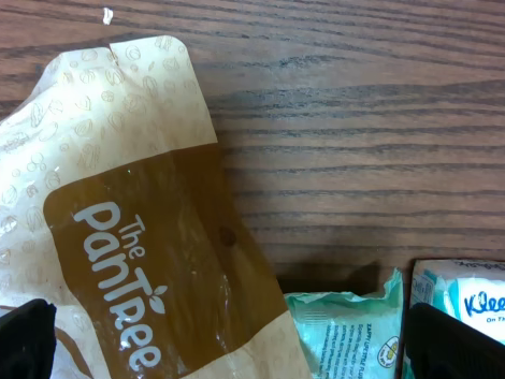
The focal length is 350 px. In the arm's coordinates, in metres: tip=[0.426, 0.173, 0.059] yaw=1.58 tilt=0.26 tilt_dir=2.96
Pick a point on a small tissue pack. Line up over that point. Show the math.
Small tissue pack: pixel (503, 299)
Where the gripper would land: (235, 281)
Offset right in the picture ≈ 0.106 m
Offset up in the picture ≈ -0.014 m
Picture right, in the arm's axes = (cos(yaw), sin(yaw)) = (cos(1.58), sin(1.58)) = (-0.009, 1.000)
Picture up, in the arm's axes = (-sin(yaw), cos(yaw)) = (-1.000, -0.009)
Move = offset right * picture right + offset up * picture up = 0.106 * (-0.009, 1.000) + (-0.014) * (-1.000, -0.009) = (0.013, 0.106) m
Target = tip + move = (0.426, 0.173) + (0.013, 0.106) = (0.439, 0.279) m
Length of the move = sqrt(0.013^2 + 0.106^2) = 0.107 m
Lined up before the move (within 0.02 m)? 0.107 >= 0.02, so no
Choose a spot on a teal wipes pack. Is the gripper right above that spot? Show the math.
Teal wipes pack: pixel (347, 323)
Where the gripper would land: (235, 281)
Offset right in the picture ≈ 0.042 m
Offset up in the picture ≈ -0.020 m
Picture right, in the arm's axes = (cos(yaw), sin(yaw)) = (cos(1.58), sin(1.58)) = (-0.009, 1.000)
Picture up, in the arm's axes = (-sin(yaw), cos(yaw)) = (-1.000, -0.009)
Move = offset right * picture right + offset up * picture up = 0.042 * (-0.009, 1.000) + (-0.020) * (-1.000, -0.009) = (0.020, 0.042) m
Target = tip + move = (0.426, 0.173) + (0.020, 0.042) = (0.446, 0.215) m
Length of the move = sqrt(0.020^2 + 0.042^2) = 0.047 m
Lined up (within 0.02 m)? 0.047 >= 0.02, so no
